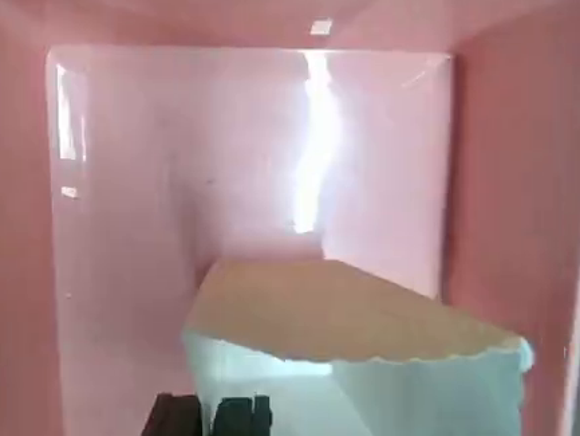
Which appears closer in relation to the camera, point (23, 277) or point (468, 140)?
point (23, 277)

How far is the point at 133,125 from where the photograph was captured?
27.0 centimetres

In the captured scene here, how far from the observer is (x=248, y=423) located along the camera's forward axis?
0.124m

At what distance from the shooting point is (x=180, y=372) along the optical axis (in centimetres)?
28.3

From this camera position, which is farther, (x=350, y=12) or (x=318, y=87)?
(x=318, y=87)

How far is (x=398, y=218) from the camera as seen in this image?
0.958ft

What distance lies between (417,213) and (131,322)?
169 mm

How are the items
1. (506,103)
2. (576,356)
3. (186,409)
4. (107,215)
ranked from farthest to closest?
(107,215)
(506,103)
(576,356)
(186,409)

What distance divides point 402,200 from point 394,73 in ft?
0.221

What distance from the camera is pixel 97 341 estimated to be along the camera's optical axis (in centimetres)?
27.6

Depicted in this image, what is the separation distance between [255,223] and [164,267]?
0.055 m

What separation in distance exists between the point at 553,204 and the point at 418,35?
10.3 cm

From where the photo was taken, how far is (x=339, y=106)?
0.283m

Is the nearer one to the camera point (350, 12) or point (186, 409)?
point (186, 409)

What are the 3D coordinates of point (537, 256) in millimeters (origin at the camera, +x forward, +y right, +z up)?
(225, 103, -17)

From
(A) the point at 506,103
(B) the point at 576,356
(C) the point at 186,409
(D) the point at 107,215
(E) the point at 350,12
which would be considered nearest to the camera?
(C) the point at 186,409

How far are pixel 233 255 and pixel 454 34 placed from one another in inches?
6.04

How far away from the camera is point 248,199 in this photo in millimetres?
281

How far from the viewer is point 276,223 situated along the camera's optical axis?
0.284 m

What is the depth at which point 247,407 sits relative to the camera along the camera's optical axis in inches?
5.17

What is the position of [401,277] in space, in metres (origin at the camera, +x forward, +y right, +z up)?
(0.295, 0.062, -0.034)

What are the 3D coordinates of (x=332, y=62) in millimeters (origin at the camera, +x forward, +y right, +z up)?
(281, 22, 81)

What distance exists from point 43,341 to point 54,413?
4.4 centimetres
